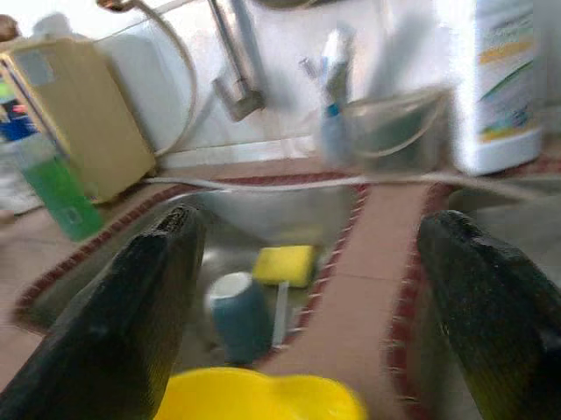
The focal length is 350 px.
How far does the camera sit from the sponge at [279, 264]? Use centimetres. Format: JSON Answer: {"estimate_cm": 57.1}
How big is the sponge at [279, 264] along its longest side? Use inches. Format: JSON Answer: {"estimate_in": 3.9}
